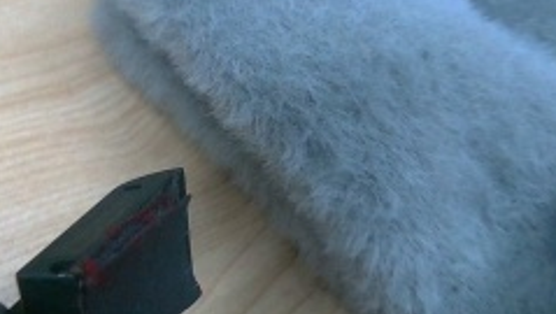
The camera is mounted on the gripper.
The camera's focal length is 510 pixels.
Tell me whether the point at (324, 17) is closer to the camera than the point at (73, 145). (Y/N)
Y.

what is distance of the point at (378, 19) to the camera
10.0 centimetres.

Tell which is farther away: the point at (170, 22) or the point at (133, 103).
The point at (133, 103).

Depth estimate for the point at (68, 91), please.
15.2 centimetres.

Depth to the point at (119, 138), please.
14.5 centimetres.

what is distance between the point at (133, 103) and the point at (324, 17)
7.1 centimetres.

